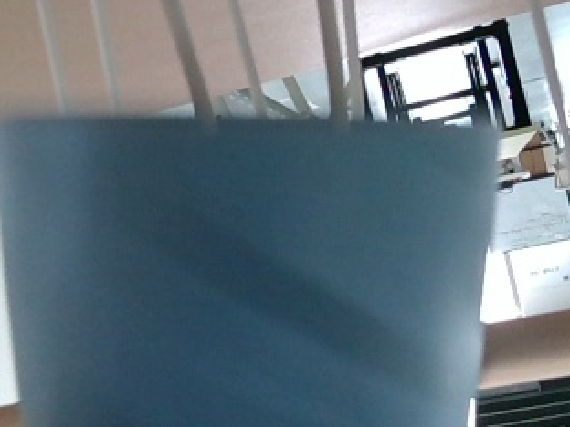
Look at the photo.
The surface at x=201, y=227 sits 0.09 meters from the camera.
The depth of the surface at x=249, y=176 is 0.09 meters.
The estimated depth of the cup at x=251, y=373 from the camera is 0.10 meters.
